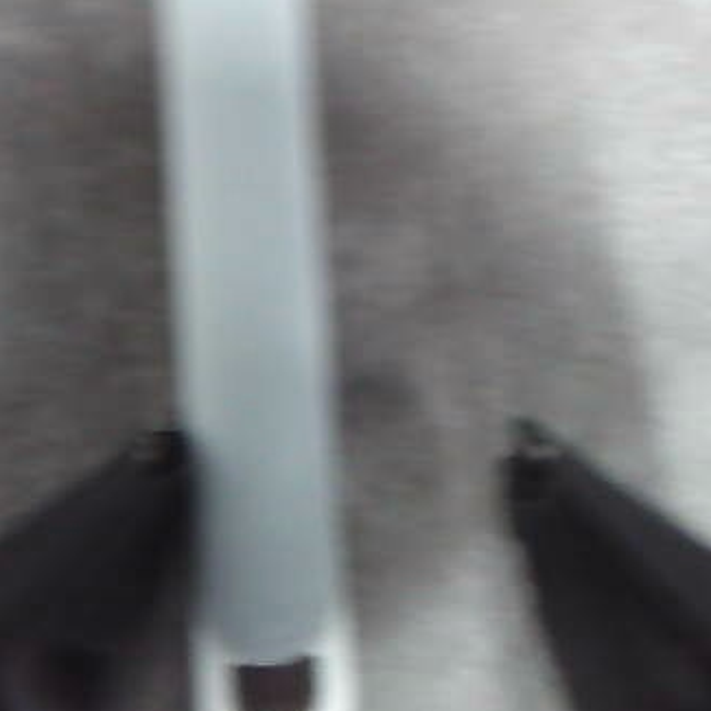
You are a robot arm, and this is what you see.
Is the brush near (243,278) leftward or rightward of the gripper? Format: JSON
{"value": "left"}
